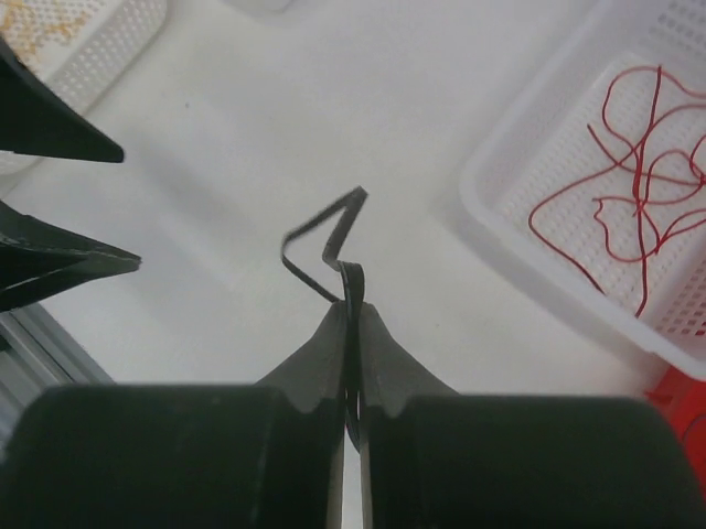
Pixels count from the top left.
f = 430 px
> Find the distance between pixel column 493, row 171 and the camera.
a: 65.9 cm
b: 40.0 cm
b
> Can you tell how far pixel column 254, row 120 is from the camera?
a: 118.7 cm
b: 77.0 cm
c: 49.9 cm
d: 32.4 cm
c
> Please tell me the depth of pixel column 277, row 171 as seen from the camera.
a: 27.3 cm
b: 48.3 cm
b
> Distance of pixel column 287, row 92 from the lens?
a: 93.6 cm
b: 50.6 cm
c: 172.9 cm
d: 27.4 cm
b
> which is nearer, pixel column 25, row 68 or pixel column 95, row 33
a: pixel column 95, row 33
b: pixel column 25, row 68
b
